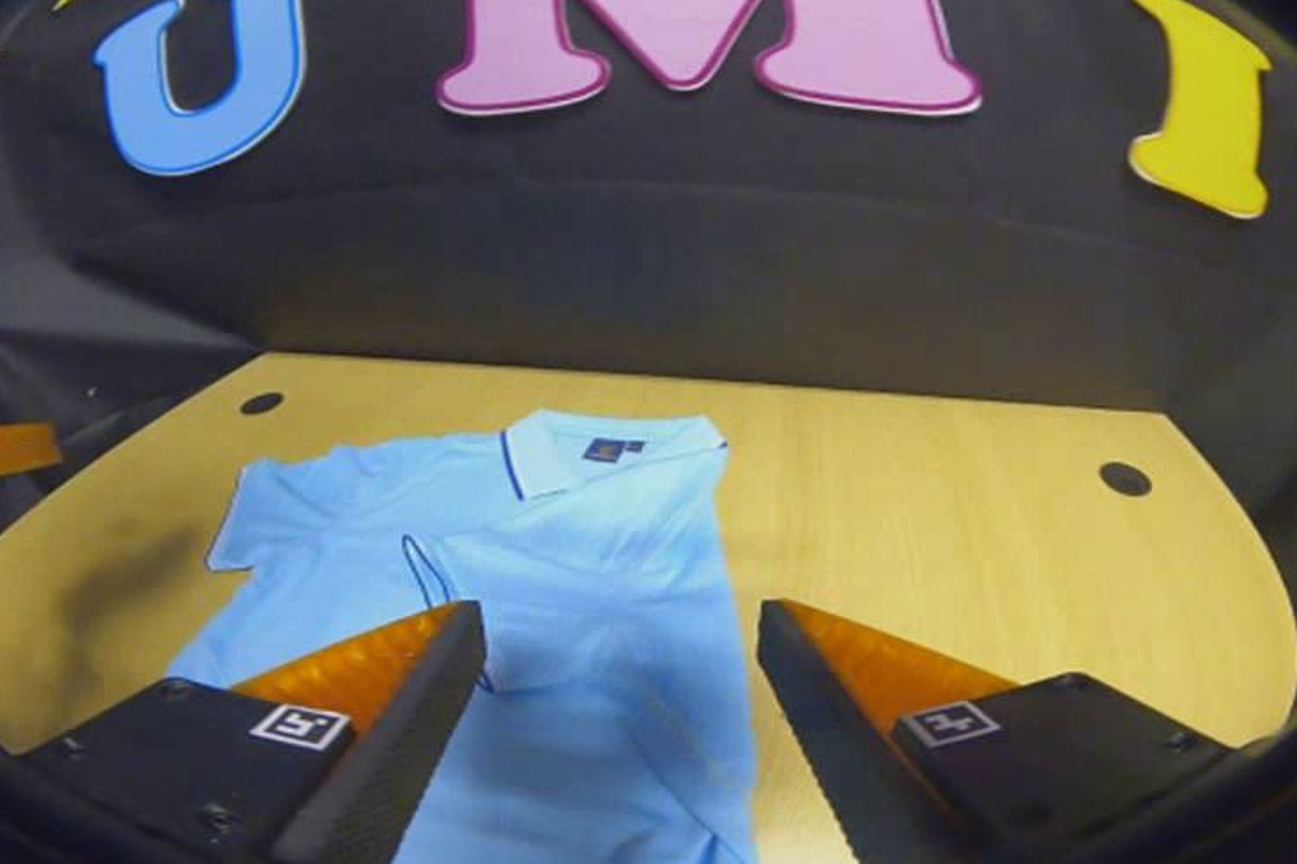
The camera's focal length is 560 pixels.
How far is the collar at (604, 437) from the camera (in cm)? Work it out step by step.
True span ≈ 16.7 cm
Edges: (506, 462), (690, 416)
Span in the image = √((690 - 506)² + (462 - 416)²) = 190 px
Depth = focal length · true span / span in the image = 560 · 16.7 / 190 = 49.2 cm
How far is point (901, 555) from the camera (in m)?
0.352
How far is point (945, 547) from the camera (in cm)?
35.2
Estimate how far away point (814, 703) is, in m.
0.100
